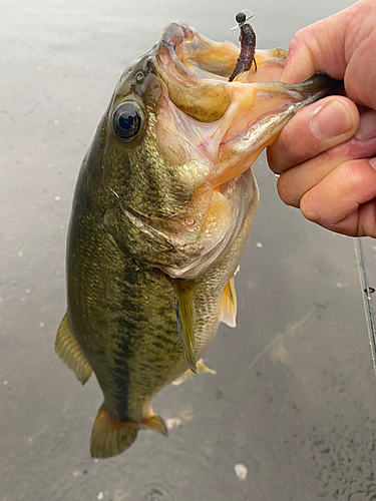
Tell me the distance between the black soft plastic lure at (245, 46) and the largemouth bass at (166, 219). [cm]
~11.0 cm
How far does the largemouth bass lie from the point of view of this shot (cm)?
~29.9 cm
How far does the camera sit from the black soft plastic lure (cm)?
~26.8 cm
Is the spot at pixel (152, 231) nearer to the camera than the spot at pixel (88, 304), or the other way round?
the spot at pixel (152, 231)
